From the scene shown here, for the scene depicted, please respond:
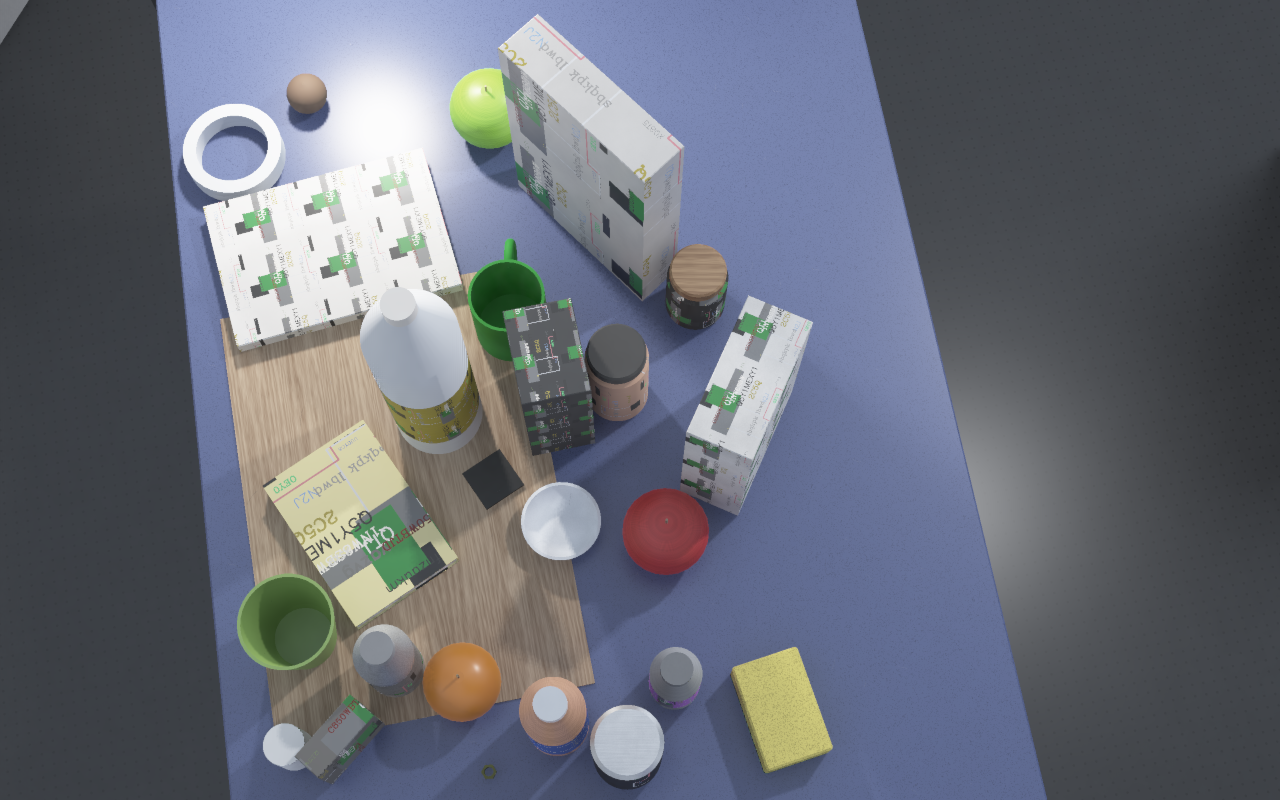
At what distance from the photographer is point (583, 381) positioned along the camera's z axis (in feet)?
4.877

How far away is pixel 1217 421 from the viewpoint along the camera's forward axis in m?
2.642

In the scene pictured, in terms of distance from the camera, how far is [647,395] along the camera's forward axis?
1.654 meters

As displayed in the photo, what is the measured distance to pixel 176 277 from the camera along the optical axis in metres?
2.707

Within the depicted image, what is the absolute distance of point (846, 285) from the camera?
170.6cm

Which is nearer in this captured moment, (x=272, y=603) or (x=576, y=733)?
(x=576, y=733)

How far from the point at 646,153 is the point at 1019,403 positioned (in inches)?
54.34

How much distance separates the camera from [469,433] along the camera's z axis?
5.352 feet

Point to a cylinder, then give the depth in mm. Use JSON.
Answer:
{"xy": [285, 745], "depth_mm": 1506}

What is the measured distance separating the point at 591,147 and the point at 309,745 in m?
0.600

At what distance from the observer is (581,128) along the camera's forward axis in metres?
1.446

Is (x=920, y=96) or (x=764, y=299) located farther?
(x=920, y=96)

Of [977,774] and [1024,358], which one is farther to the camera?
[1024,358]

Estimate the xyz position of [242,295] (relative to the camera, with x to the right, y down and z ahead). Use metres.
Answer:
(-0.409, -0.108, 1.680)

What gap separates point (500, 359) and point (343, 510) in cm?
22.2

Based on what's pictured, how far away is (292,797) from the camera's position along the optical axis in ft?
5.075

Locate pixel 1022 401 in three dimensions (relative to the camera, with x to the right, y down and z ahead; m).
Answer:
(0.621, 0.002, 2.650)

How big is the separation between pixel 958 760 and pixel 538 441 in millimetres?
508
